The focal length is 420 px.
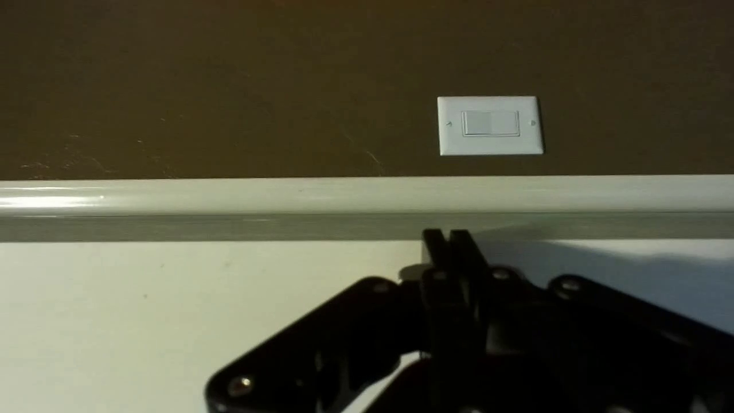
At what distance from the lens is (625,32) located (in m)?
0.542

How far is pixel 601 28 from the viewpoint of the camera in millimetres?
544

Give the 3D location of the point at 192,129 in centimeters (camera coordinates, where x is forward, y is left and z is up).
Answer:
(50.8, 21.3, 9.5)

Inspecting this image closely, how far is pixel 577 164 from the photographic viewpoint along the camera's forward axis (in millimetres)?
497

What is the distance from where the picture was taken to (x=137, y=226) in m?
0.475

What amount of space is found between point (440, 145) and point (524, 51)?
0.560 ft

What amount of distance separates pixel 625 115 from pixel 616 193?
106mm

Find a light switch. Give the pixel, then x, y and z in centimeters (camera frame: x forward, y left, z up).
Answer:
(491, 125), at (50.7, -14.7, 9.9)

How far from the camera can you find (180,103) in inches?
20.33

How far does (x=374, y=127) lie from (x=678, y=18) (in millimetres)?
424

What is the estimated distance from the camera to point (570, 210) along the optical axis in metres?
0.477

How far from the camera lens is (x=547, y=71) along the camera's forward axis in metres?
0.527

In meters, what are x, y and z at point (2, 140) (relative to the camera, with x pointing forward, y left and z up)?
(0.506, 0.441, 0.082)

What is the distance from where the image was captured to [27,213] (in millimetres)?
479

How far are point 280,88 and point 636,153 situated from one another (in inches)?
17.14
